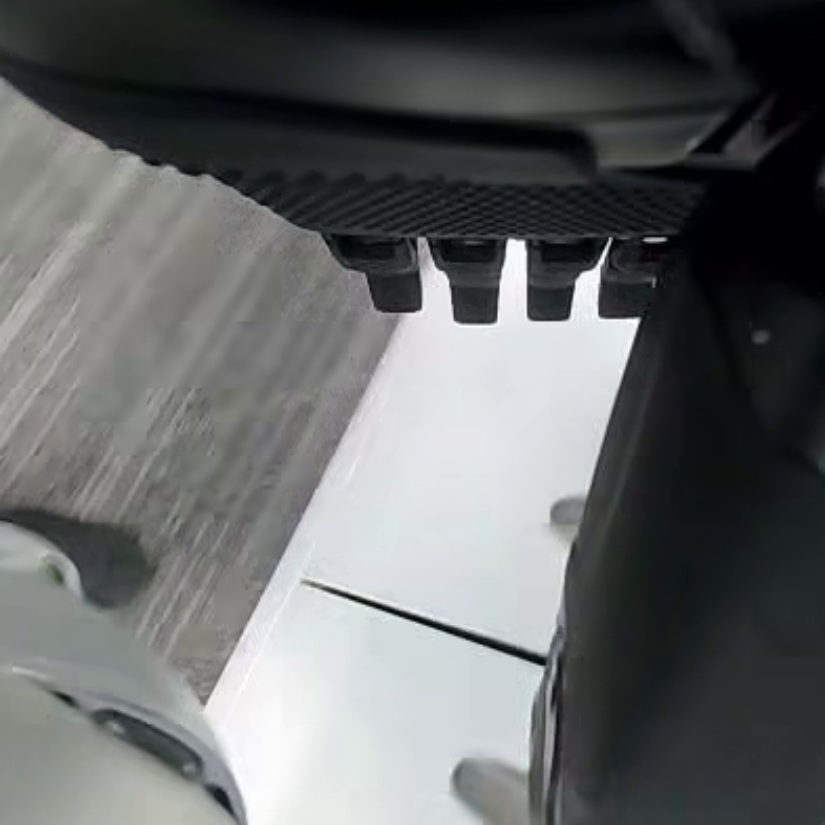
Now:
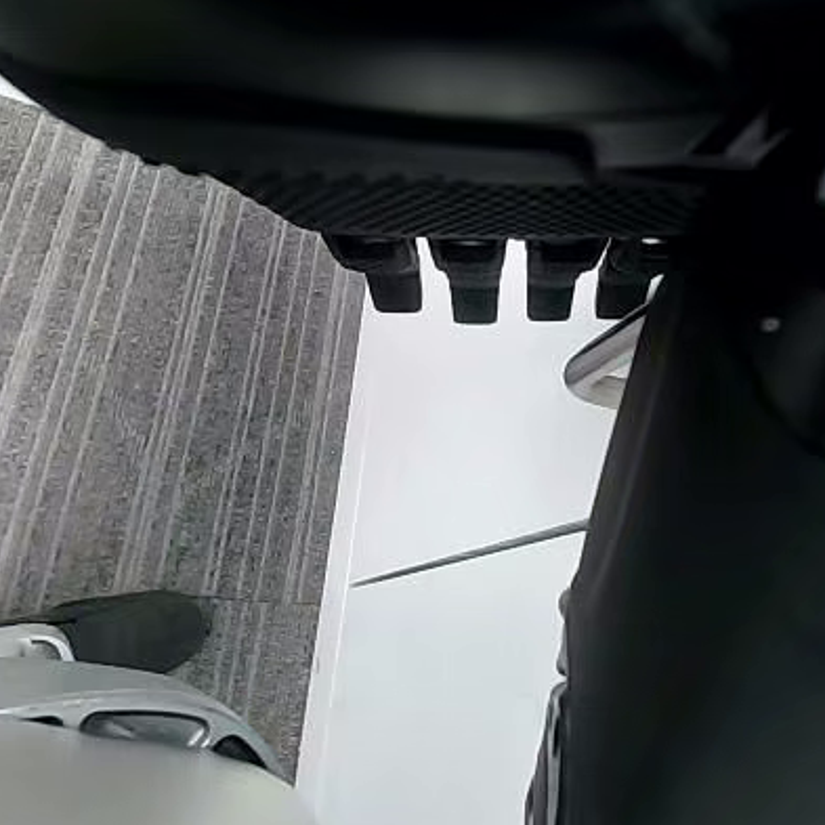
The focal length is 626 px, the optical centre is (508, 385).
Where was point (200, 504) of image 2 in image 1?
[187, 447]
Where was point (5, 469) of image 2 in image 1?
[15, 353]
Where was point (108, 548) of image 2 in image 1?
[84, 461]
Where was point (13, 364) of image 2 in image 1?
[58, 255]
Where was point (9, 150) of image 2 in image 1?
hidden
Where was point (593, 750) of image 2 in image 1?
on the gripper
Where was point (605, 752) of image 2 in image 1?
on the gripper
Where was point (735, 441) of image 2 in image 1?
on the gripper
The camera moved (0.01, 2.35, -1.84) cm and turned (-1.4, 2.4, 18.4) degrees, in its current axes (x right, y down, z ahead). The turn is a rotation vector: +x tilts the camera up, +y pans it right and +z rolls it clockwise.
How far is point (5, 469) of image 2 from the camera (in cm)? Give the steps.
In image 1: (15, 353)
Lens distortion: small
Without the rotation = (15, 353) rotated by (1.4, -2.4, -18.4) degrees = (-14, 503)
Shift in y = 503 - 469 = 34 px
Pixels from centre = 503 - 385 = 118 px
Depth = (focal length · move down - pixels from centre · move ahead) / shift = (626 · 2.35 - 118 · (-1.84)) / 34 = (1471.1 - (-217.12)) / 34 = 1688.22 / 34 = 49.7 cm
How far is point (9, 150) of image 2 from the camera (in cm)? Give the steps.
In image 1: hidden, so can't triangulate
Depth ≈ 57.0 cm
